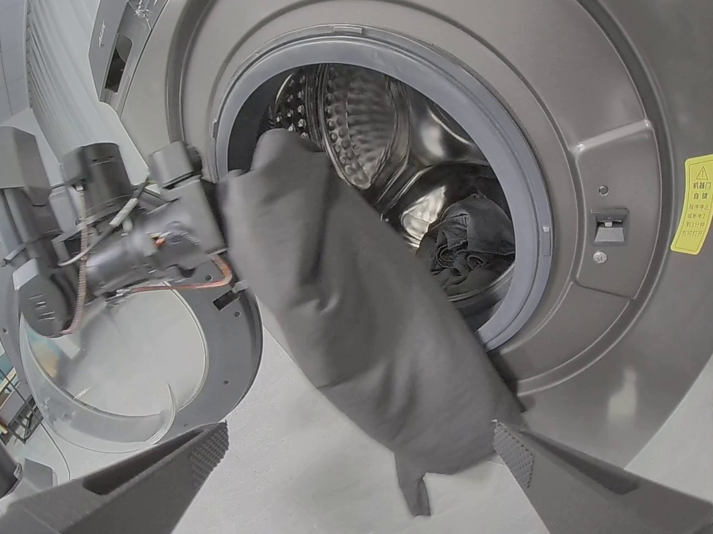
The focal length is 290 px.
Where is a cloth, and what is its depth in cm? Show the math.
Location: (367, 322)
Opposite edges: (296, 363), (423, 265)
Size in pixels = √((423 - 296)² + (363 - 265)²) = 160 px
Actual size ≈ 11.9 cm
Distance from the camera = focal length · actual size / size in pixels = 290 · 11.9 / 160 = 21.6 cm
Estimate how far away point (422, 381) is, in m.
0.223
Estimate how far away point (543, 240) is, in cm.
15.2
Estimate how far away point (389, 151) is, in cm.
46.9
